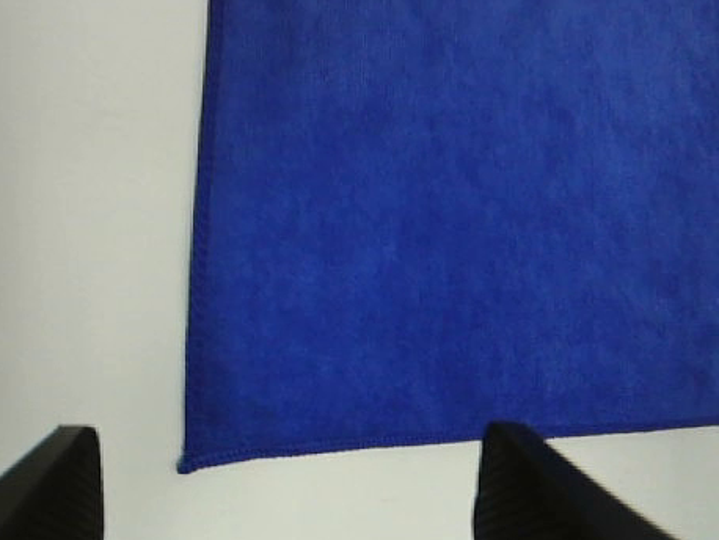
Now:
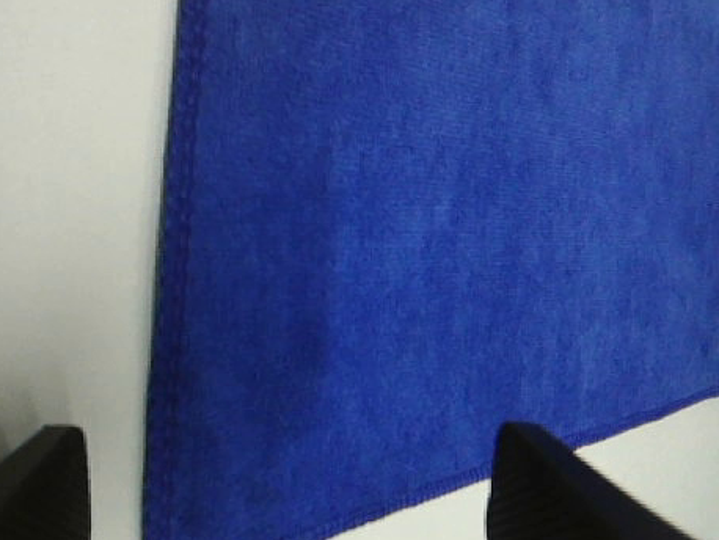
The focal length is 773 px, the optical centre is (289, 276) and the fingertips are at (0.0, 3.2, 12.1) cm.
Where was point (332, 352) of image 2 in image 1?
[308, 331]
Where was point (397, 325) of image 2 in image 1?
[360, 321]
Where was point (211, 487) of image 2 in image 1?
[226, 399]
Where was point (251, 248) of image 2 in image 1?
[248, 264]
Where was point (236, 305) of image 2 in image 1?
[238, 295]
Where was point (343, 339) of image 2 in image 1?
[316, 325]
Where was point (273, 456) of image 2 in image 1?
[270, 389]
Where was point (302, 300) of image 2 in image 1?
[284, 297]
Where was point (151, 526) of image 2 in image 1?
[189, 415]
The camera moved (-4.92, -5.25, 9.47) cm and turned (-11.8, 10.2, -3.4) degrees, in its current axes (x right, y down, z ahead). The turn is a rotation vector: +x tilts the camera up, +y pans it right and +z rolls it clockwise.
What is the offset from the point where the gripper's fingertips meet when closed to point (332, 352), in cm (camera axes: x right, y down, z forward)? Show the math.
In image 1: (308, 331)
Lens distortion: small
With the camera's turn undone = (308, 331) rotated by (11.8, -10.2, 3.4) degrees = (170, 167)
Parallax in y = 167 - 352 = -185 px
Pixels from centre = 167 - 276 = -109 px
Depth = (focal length * move down - pixels from centre * move ahead) / parallax = (773 * (-5.25) - (-109) * 9.47) / (-185) = (-4058.25 - (-1032.23)) / (-185) = -3026.02 / (-185) = 16.4 cm
Right of the camera = (x - centre x) * depth / focal length = (332 - 289) * 16.4 / 773 = 0.9 cm
Down from the camera = (y - centre y) * depth / focal length = (352 - 276) * 16.4 / 773 = 1.6 cm
From the fingertips = (right, down, depth) - fingertips = (0.9, 1.6, 16.4) - (0.0, 3.2, 12.1) = (0.9, -1.6, 4.3) cm
Between the fingers? no
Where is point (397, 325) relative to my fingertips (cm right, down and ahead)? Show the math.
In image 1: (360, 321)
Lens distortion: small
With the camera's turn undone = (360, 321) rotated by (11.8, -10.2, 3.4) degrees = (224, 161)
Parallax in x = 224 - 397 = -173 px
Pixels from centre = 224 - 289 = -65 px
Depth = (focal length * move right - pixels from centre * move ahead) / parallax = (773 * (-4.92) - (-65) * 9.47) / (-173) = (-3803.16 - (-615.55)) / (-173) = -3187.61 / (-173) = 18.4 cm
Right of the camera = (x - centre x) * depth / focal length = (397 - 289) * 18.4 / 773 = 2.6 cm
Down from the camera = (y - centre y) * depth / focal length = (325 - 276) * 18.4 / 773 = 1.2 cm
From the fingertips = (right, down, depth) - fingertips = (2.6, 1.2, 18.4) - (0.0, 3.2, 12.1) = (2.6, -2.0, 6.3) cm
Between the fingers? no
